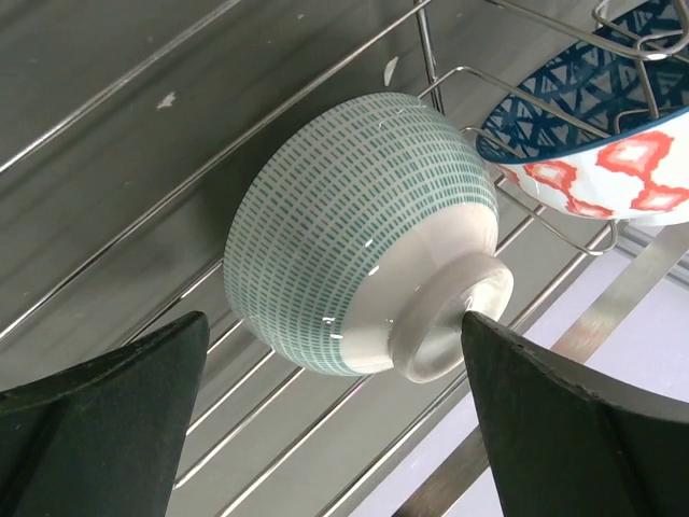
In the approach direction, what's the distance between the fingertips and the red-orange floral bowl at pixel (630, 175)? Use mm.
15
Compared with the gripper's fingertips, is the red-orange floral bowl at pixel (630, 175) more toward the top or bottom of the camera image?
top
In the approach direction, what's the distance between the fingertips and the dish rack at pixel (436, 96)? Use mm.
96
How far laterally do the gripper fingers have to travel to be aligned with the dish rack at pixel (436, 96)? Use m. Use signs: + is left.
-0.045
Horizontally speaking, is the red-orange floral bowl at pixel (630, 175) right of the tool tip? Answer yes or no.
yes
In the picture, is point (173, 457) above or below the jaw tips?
below
